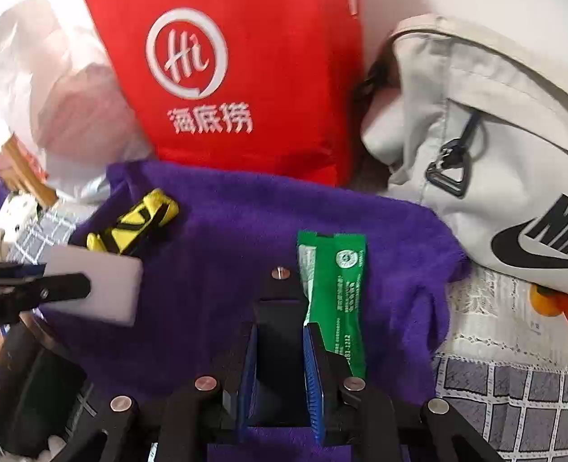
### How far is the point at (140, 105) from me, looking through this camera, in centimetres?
24.8 centimetres.

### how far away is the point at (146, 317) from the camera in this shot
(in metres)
0.200 metres.

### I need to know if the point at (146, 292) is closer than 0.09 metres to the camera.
No.

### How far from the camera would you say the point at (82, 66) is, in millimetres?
242 millimetres.

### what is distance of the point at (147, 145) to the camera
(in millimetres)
321 millimetres.

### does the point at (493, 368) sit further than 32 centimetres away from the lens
No.

